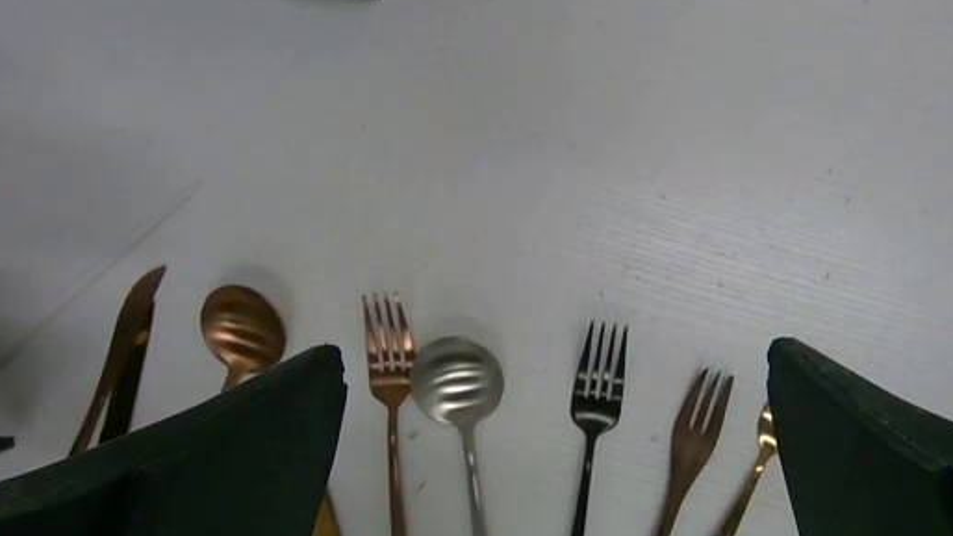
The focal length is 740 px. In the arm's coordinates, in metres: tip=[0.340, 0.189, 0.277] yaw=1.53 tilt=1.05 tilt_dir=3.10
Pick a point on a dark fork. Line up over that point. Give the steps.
Dark fork: pixel (599, 386)
Where the gripper would land: (575, 381)
Offset right in the image ≈ 0.013 m
Offset up in the image ≈ -0.002 m
Image right, in the arm's axes = (cos(yaw), sin(yaw)) = (cos(1.53), sin(1.53)) = (0.041, 0.999)
Image up, in the arm's axes = (-sin(yaw), cos(yaw)) = (-0.999, 0.041)
Move = offset right * image right + offset up * image up = 0.013 * (0.041, 0.999) + (-0.002) * (-0.999, 0.041) = (0.003, 0.013) m
Goal = tip + move = (0.340, 0.189) + (0.003, 0.013) = (0.343, 0.202) m
Distance to move = sqrt(0.003^2 + 0.013^2) = 0.013 m
Lined up before the move (within 0.02 m)? 0.013 < 0.02, so yes
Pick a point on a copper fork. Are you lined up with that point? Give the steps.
Copper fork: pixel (388, 332)
Where the gripper would land: (575, 381)
Offset right in the image ≈ -0.099 m
Offset up in the image ≈ 0.027 m
Image right, in the arm's axes = (cos(yaw), sin(yaw)) = (cos(1.53), sin(1.53)) = (0.041, 0.999)
Image up, in the arm's axes = (-sin(yaw), cos(yaw)) = (-0.999, 0.041)
Move = offset right * image right + offset up * image up = -0.099 * (0.041, 0.999) + 0.027 * (-0.999, 0.041) = (-0.031, -0.098) m
Goal = tip + move = (0.340, 0.189) + (-0.031, -0.098) = (0.309, 0.091) m
Distance to move = sqrt((-0.031)^2 + (-0.098)^2) = 0.103 m
Lined up (within 0.02 m)? 0.103 >= 0.02, so no
